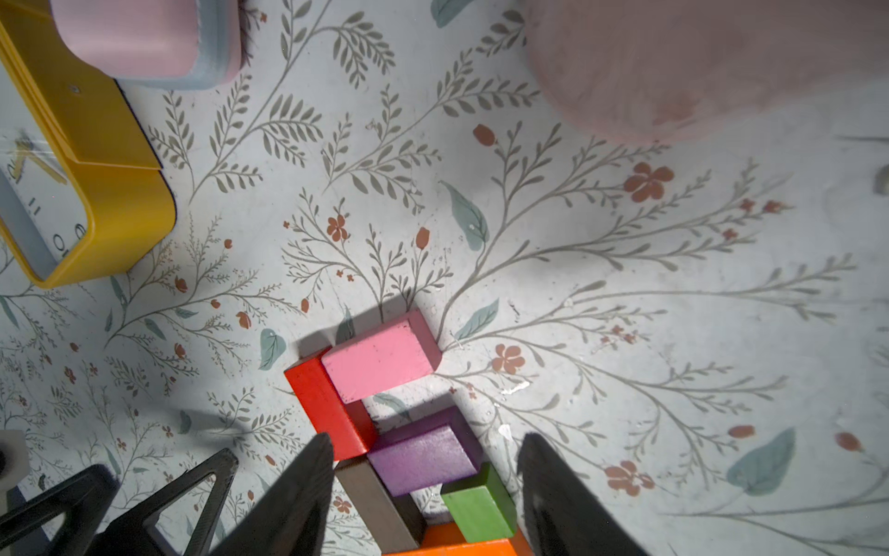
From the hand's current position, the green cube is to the right.
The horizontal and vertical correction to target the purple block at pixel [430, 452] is zero inches left and three inches down.
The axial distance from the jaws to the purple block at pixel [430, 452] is two inches.
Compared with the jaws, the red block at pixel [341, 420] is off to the left.
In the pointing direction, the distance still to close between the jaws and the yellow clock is four inches.
